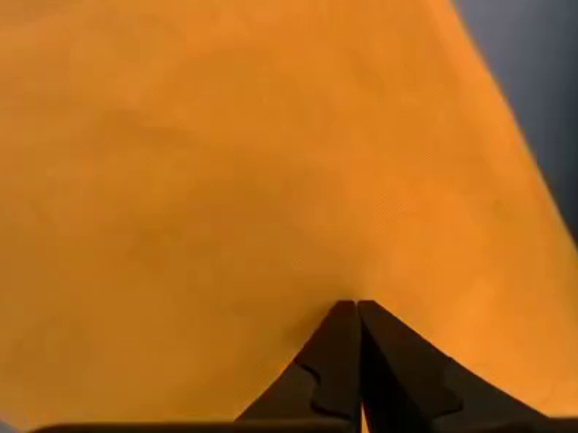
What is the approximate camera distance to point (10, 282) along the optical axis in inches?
3.69

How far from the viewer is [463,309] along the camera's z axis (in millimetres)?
123

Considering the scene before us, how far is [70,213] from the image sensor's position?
0.095 m

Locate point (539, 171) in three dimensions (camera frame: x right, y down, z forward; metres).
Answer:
(0.069, -0.012, 0.127)

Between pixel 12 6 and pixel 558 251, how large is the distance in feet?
0.465

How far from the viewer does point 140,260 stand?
0.330 feet

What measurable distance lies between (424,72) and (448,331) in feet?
0.218

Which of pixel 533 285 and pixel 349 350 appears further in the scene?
pixel 533 285

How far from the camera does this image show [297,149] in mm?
106

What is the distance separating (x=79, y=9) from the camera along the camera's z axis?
91 millimetres

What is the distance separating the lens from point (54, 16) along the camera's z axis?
9.0 centimetres

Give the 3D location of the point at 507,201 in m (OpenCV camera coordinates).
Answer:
(0.058, -0.004, 0.123)

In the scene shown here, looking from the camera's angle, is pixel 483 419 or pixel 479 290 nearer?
pixel 483 419

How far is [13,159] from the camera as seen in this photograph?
91mm

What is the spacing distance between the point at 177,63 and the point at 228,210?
32mm

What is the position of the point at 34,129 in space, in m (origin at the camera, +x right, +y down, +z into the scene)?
(-0.048, -0.016, 0.091)

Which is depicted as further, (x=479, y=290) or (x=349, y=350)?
(x=479, y=290)

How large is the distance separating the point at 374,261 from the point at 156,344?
5.4cm

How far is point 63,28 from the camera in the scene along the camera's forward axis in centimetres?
9.1

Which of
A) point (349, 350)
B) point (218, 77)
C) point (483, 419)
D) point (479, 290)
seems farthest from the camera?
point (479, 290)

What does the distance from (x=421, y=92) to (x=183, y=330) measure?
0.078 metres

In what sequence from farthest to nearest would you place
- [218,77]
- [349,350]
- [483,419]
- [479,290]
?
1. [479,290]
2. [218,77]
3. [349,350]
4. [483,419]

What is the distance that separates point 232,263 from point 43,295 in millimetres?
39
